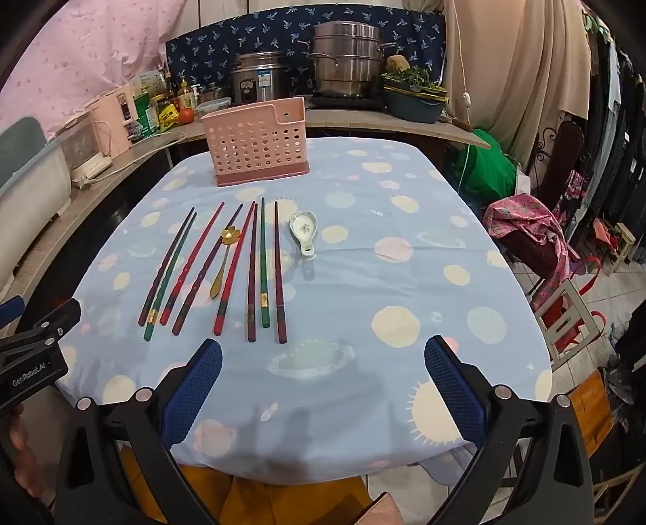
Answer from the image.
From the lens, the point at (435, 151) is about 781 millimeters away.
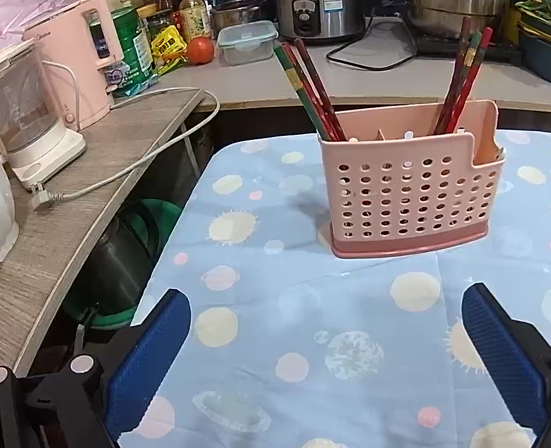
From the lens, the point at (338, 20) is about 749 millimeters away.
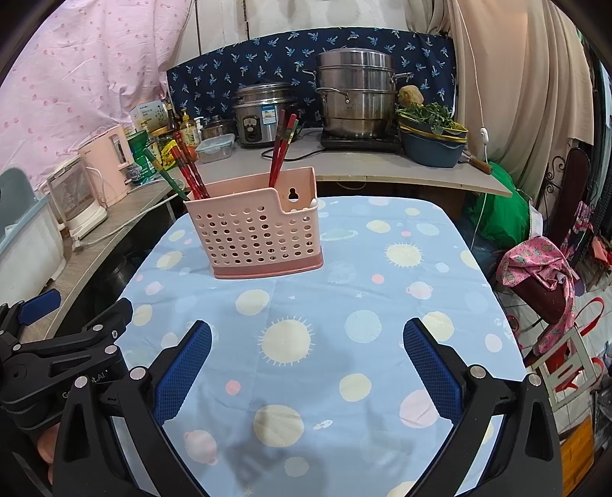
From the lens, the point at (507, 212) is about 635 millimeters away.
